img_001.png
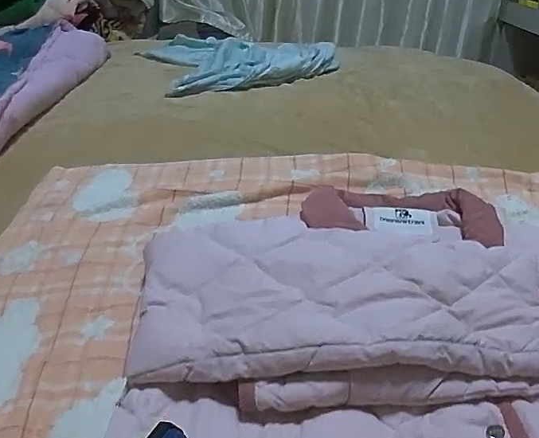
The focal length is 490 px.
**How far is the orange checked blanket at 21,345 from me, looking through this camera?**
~42.1 cm.

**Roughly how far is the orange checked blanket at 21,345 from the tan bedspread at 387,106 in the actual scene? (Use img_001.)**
~86.5 cm.

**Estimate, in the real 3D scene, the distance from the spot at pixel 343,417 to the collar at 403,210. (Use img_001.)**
~32.5 cm.

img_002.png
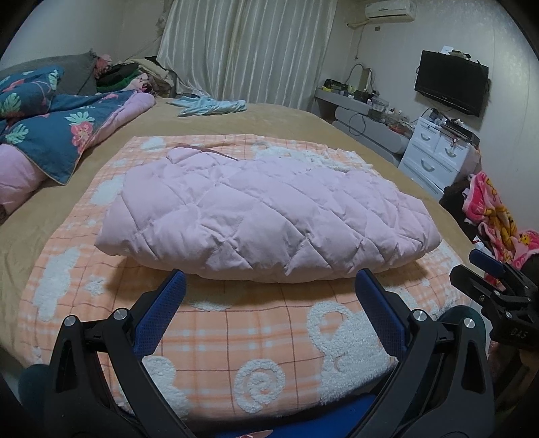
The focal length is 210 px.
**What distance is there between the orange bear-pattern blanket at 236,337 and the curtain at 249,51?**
~294.5 cm.

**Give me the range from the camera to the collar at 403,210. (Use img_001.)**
~58.1 cm.

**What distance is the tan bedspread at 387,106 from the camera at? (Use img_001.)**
~103.4 cm.

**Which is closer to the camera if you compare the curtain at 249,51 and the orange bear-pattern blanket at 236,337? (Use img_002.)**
The orange bear-pattern blanket.

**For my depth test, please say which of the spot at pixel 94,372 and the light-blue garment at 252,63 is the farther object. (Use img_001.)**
The light-blue garment at 252,63.

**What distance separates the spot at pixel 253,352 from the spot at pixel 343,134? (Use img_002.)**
~136.3 cm.

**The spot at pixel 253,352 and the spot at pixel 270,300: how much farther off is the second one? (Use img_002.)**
~5.7 cm.

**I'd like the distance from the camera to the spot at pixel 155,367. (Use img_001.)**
~33.3 cm.

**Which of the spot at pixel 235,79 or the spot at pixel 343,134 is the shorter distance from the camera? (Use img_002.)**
The spot at pixel 343,134.

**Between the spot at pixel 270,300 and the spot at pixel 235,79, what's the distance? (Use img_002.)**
~282.5 cm.

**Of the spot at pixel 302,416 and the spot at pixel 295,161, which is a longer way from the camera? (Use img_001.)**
The spot at pixel 295,161.

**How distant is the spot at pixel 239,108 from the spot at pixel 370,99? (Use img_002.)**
~179.3 cm.

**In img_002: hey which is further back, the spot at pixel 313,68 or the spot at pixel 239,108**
The spot at pixel 313,68.

